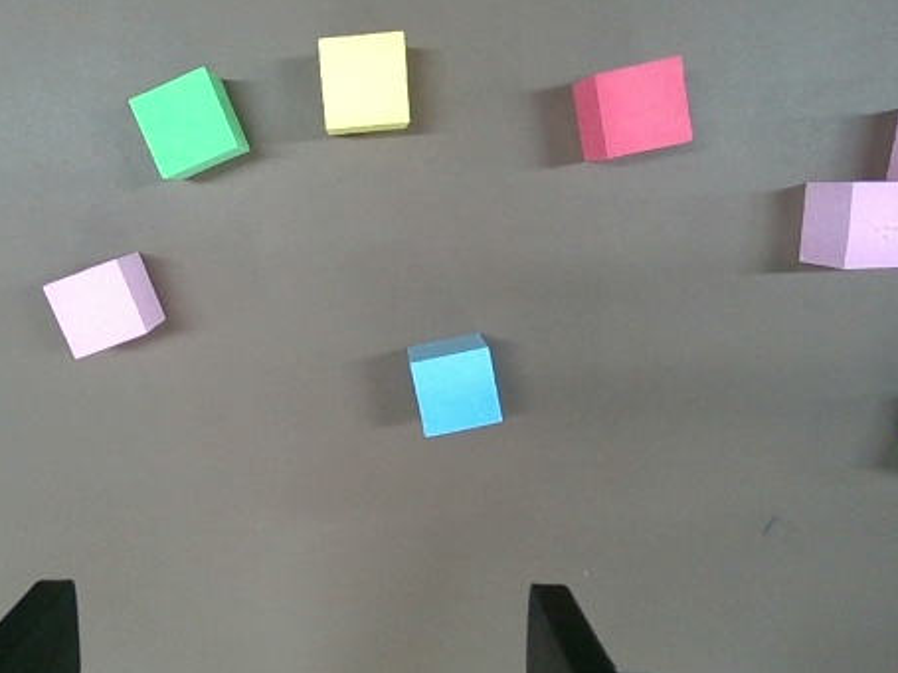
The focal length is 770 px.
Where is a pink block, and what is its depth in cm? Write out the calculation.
Location: (103, 305)
Endpoints: (60, 323), (153, 287)
Apparent size = √((153 − 60)² + (323 − 287)²) = 100 px
True size ≈ 7.5 cm
Depth = focal length × true size / apparent size = 770 × 7.5 / 100 = 57.8 cm
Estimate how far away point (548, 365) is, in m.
0.637
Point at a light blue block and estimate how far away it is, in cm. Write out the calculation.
Location: (455, 388)
Endpoints: (446, 341), (464, 428)
Apparent size = √((464 − 446)² + (428 − 341)²) = 89 px
True size ≈ 6.9 cm
Depth = focal length × true size / apparent size = 770 × 6.9 / 89 = 59.7 cm
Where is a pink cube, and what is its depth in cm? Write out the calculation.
Location: (855, 222)
Endpoints: (868, 183), (868, 268)
Apparent size = 268 − 183 = 85 px
True size ≈ 6.1 cm
Depth = focal length × true size / apparent size = 770 × 6.1 / 85 = 55.3 cm
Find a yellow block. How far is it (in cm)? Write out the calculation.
Location: (364, 64)
Endpoints: (361, 36), (368, 131)
Apparent size = √((368 − 361)² + (131 − 36)²) = 95 px
True size ≈ 6.5 cm
Depth = focal length × true size / apparent size = 770 × 6.5 / 95 = 52.7 cm
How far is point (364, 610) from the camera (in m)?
0.684
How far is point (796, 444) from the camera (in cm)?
64.6
